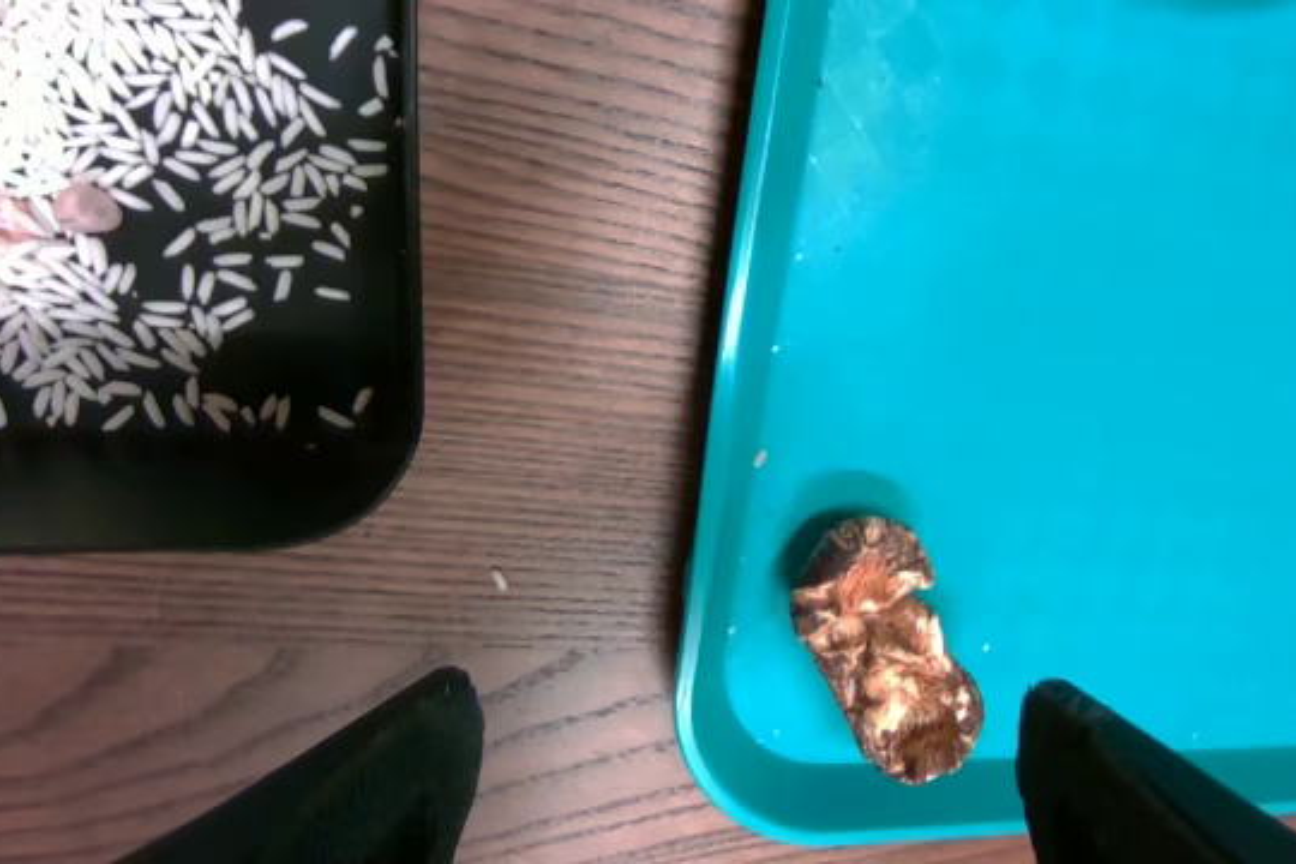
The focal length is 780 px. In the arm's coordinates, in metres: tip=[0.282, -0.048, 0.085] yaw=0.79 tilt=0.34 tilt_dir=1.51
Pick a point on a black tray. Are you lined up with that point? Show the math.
Black tray: at (140, 488)
Spot straight below the gripper: (647, 488)
Offset right in the picture ≈ -0.096 m
Offset up in the picture ≈ 0.012 m
Picture right, in the arm's axes = (cos(yaw), sin(yaw)) = (cos(0.79), sin(0.79)) = (0.704, 0.710)
Picture up, in the arm's axes = (-sin(yaw), cos(yaw)) = (-0.710, 0.704)
Move = offset right × picture right + offset up × picture up = -0.096 × (0.704, 0.710) + 0.012 × (-0.710, 0.704) = (-0.076, -0.060) m
Target = tip + move = (0.282, -0.048) + (-0.076, -0.060) = (0.206, -0.108) m
Length of the move = √((-0.076)² + (-0.060)²) = 0.097 m
Lined up (within 0.02 m)? 0.097 ≥ 0.02, so no
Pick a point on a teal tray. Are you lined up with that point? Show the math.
Teal tray: at (1122, 346)
Spot straight below the gripper: (647, 488)
Offset right in the picture ≈ 0.127 m
Offset up in the picture ≈ 0.031 m
Picture right, in the arm's axes = (cos(yaw), sin(yaw)) = (cos(0.79), sin(0.79)) = (0.704, 0.710)
Picture up, in the arm's axes = (-sin(yaw), cos(yaw)) = (-0.710, 0.704)
Move = offset right × picture right + offset up × picture up = 0.127 × (0.704, 0.710) + 0.031 × (-0.710, 0.704) = (0.067, 0.112) m
Target = tip + move = (0.282, -0.048) + (0.067, 0.112) = (0.349, 0.064) m
Length of the move = √(0.067² + 0.112²) = 0.131 m
Lined up (within 0.02 m)? 0.131 ≥ 0.02, so no
